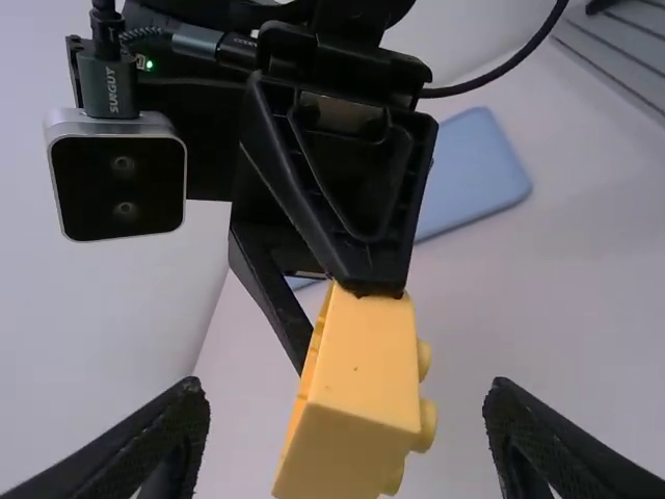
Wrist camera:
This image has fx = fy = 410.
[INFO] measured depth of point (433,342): 41 centimetres.
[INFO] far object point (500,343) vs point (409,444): Point (500,343).
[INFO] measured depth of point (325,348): 7 centimetres.
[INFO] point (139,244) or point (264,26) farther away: Point (139,244).
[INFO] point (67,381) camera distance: 46 centimetres.
